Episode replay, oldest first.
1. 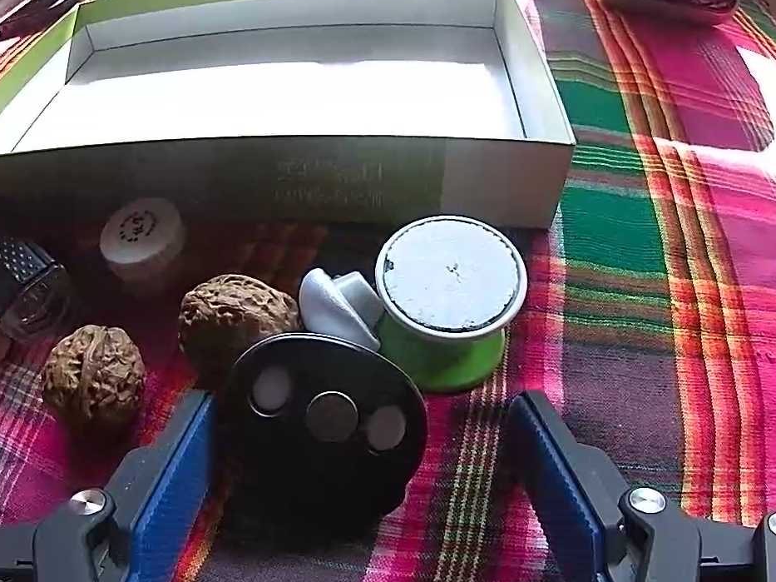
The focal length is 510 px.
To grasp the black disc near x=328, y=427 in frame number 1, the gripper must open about 4.6 centimeters.
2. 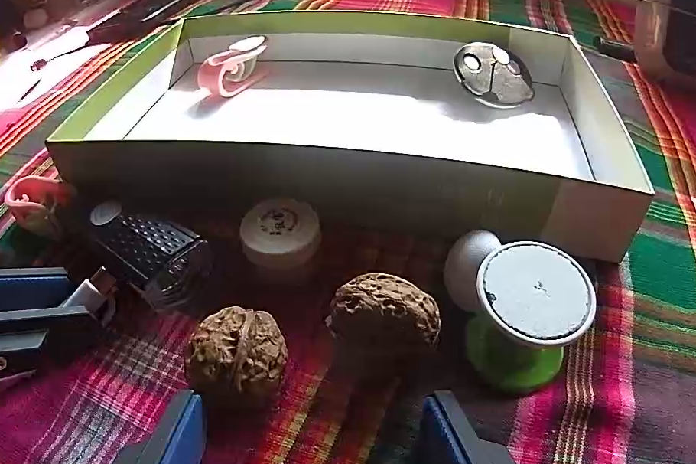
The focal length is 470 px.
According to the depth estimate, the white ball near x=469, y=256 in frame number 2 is 13.3 centimeters from the camera.
